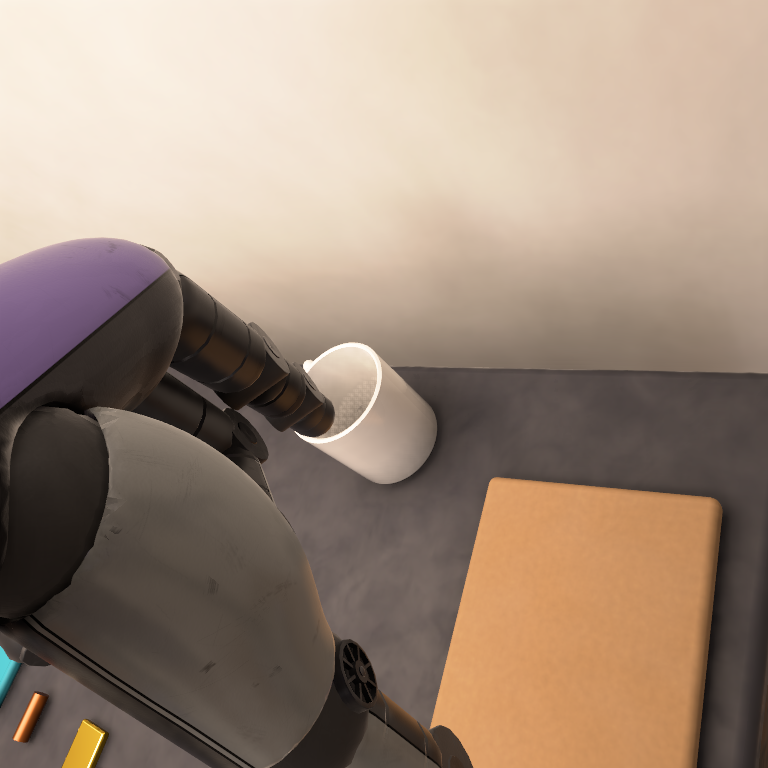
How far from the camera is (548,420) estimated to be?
52.3 centimetres

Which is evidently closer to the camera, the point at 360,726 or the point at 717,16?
the point at 360,726

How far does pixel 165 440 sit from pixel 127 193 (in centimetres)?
94.9

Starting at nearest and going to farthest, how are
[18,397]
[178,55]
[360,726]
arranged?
[18,397], [360,726], [178,55]

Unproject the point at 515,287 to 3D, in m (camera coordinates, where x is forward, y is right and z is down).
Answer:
(0.870, 0.171, -0.125)

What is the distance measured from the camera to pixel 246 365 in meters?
0.26

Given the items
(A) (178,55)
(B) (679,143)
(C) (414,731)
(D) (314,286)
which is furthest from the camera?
(D) (314,286)

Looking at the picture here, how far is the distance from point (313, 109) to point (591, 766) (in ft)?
2.03

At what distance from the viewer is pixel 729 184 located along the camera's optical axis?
0.60 m

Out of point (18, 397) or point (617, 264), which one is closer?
point (18, 397)

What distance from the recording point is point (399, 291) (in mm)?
978

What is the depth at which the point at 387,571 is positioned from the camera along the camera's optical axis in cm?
53.8

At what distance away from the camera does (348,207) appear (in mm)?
828

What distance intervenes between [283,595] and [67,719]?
0.66m

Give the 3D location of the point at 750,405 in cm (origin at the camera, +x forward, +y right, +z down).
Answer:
(44.5, 24.3, 1.4)

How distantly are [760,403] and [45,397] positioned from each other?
0.44 metres

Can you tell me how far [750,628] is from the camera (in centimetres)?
38.5

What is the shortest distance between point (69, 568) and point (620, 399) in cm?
44.6

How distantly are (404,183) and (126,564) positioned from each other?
686mm

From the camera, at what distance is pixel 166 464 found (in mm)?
128

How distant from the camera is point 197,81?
70.8 centimetres

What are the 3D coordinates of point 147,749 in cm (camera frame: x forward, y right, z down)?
(58.6, -20.7, 32.0)

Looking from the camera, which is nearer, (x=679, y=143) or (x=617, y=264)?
(x=679, y=143)
